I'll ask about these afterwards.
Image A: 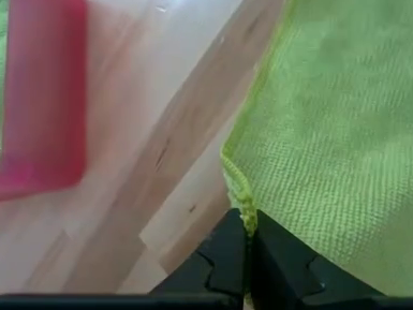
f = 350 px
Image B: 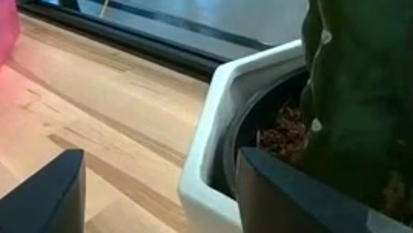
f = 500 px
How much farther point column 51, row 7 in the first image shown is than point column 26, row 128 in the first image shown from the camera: 4.1 centimetres.
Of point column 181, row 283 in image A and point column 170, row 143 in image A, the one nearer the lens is point column 181, row 283 in image A.
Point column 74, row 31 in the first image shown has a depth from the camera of 28.9 centimetres.
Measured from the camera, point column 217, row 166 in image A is 20.7 centimetres away.
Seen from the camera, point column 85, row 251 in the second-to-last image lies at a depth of 25.2 centimetres.
